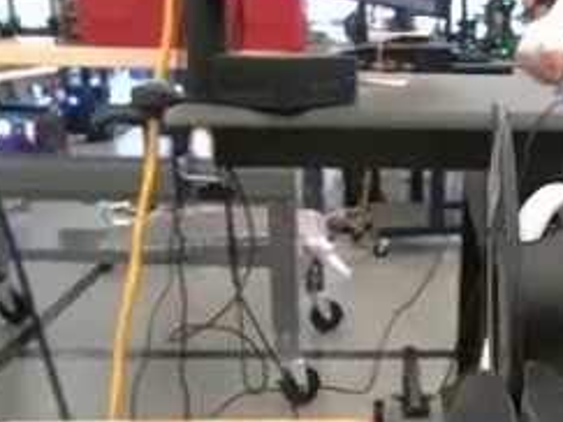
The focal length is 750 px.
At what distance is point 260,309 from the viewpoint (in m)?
2.576

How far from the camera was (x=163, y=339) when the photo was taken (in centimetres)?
259.4

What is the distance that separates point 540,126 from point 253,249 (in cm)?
143.7

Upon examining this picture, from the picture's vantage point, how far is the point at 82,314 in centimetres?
294.5

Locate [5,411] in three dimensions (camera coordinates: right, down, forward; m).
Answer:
(-0.761, 0.570, 2.258)

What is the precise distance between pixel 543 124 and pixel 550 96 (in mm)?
138

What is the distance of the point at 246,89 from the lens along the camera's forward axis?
32.04 inches

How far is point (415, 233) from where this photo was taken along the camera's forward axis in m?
3.666

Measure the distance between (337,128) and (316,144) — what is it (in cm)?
2.9

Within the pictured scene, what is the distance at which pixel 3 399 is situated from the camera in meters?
2.322

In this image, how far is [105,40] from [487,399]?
6.340 ft

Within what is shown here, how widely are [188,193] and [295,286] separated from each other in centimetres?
124.7

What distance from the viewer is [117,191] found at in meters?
2.129

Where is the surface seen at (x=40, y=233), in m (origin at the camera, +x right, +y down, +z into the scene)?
(-0.768, 0.080, 2.665)

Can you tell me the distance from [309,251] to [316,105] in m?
1.526

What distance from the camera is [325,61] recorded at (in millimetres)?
805

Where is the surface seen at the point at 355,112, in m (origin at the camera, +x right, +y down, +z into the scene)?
(0.081, -0.103, 0.806)

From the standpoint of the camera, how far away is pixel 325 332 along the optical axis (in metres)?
2.655
